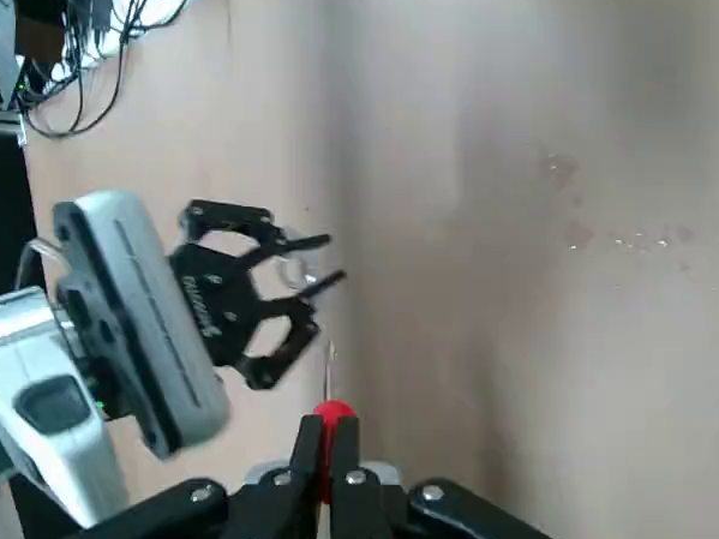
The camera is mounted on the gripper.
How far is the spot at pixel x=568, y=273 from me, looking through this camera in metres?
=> 0.377 m
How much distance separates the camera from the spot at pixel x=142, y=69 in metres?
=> 0.728 m
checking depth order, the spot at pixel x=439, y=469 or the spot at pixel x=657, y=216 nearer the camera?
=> The spot at pixel x=657, y=216
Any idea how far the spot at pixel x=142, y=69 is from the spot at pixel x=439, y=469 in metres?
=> 0.720 m
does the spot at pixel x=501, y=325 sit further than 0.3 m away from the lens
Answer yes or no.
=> Yes
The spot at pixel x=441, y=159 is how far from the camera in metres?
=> 0.433 m
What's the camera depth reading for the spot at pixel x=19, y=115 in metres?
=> 1.064 m
